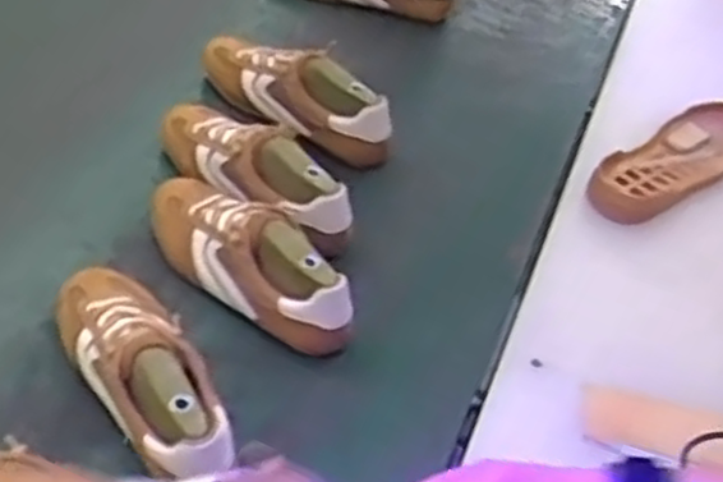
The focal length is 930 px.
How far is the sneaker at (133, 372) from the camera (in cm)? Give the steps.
Edges: (76, 272), (217, 471)
Physical size across the view ≈ 19.9 cm
Size in the image = √((217 - 76)² + (471 - 272)²) = 244 px
Depth = focal length × physical size / size in the image = 930 × 19.9 / 244 = 75.8 cm
